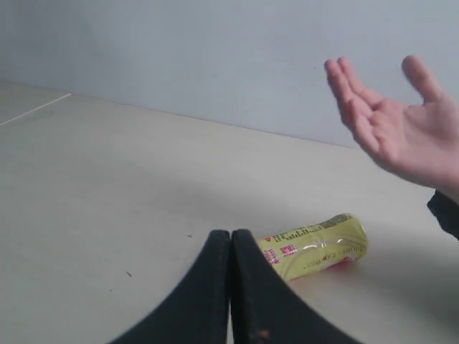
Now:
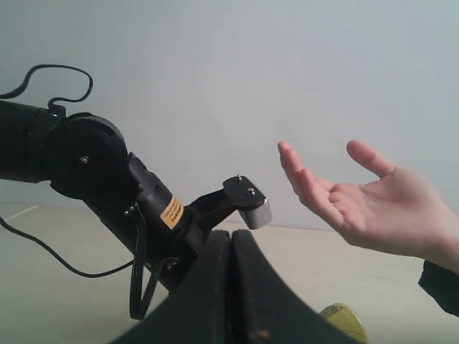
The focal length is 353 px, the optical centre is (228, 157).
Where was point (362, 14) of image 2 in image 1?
out of view
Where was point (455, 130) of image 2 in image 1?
out of view
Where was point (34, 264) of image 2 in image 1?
[79, 150]
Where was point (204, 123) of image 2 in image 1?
[242, 30]
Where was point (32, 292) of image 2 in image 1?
[82, 174]
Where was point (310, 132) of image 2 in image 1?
[349, 51]
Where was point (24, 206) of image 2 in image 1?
[61, 93]
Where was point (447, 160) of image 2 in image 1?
out of view
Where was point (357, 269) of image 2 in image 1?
[369, 186]
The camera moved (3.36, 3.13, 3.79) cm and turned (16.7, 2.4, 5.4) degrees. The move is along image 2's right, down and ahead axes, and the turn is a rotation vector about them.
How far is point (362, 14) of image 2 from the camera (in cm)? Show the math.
In image 1: out of view, so can't triangulate
Depth: about 59.4 cm
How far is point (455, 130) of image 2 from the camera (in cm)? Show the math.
In image 1: out of view, so can't triangulate
Depth: about 59.2 cm
